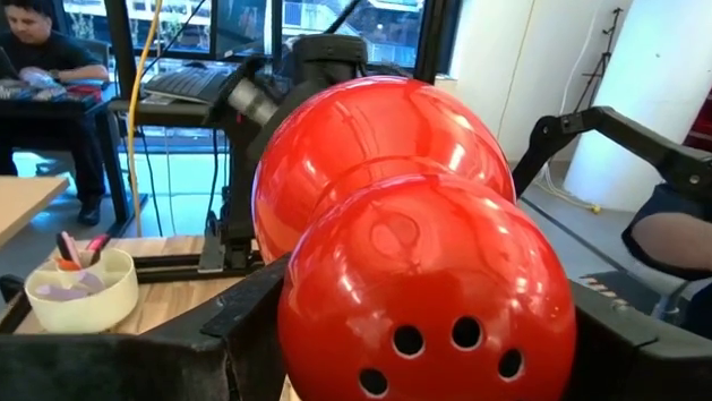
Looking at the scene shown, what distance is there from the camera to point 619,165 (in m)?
2.89

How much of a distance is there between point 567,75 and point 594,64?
0.33m

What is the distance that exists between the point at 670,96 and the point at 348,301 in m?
3.42

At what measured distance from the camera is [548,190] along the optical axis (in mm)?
3295

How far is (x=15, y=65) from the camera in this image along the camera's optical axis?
1.86m

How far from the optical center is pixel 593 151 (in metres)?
3.02

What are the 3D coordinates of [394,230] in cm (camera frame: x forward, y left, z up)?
(6.9, -0.7, -0.6)

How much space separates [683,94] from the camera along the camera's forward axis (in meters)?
2.54

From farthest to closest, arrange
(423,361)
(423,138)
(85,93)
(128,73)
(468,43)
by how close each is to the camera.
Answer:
1. (468,43)
2. (85,93)
3. (128,73)
4. (423,138)
5. (423,361)

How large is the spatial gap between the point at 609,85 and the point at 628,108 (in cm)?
26.4

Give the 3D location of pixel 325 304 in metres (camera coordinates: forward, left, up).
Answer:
(0.067, 0.006, -0.019)

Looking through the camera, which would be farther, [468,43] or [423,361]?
[468,43]

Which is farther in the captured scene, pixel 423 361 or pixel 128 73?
pixel 128 73

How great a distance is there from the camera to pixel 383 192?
0.07 meters

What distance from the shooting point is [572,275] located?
2.14 metres

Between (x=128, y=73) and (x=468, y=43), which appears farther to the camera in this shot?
(x=468, y=43)

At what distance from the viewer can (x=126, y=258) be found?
2.163ft

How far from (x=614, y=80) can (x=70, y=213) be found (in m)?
3.88

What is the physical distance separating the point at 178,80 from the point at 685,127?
3346 mm

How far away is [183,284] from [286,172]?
2.425 feet

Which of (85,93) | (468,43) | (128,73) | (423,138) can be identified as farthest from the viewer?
(468,43)

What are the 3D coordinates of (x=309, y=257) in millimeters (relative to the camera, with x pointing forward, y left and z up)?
(74, 9, -12)

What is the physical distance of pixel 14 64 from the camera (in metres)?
1.86
